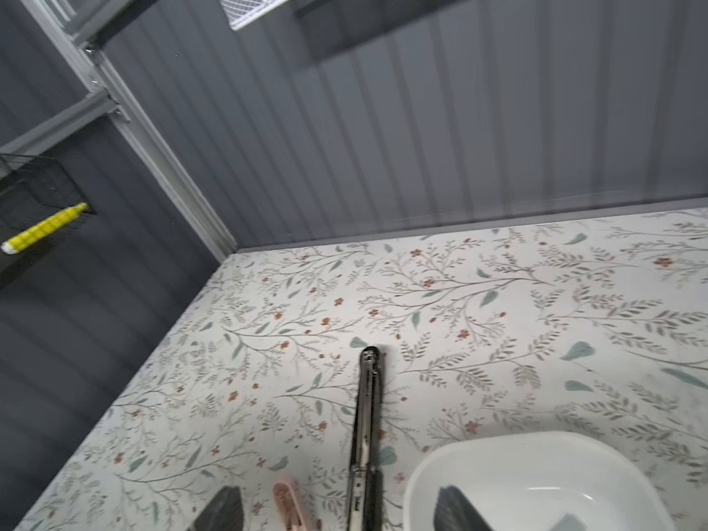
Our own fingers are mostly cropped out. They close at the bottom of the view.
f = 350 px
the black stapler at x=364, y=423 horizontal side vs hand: Right
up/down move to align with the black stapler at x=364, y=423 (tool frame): Down by 19 centimeters
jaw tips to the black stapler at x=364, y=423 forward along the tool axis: 22 centimeters
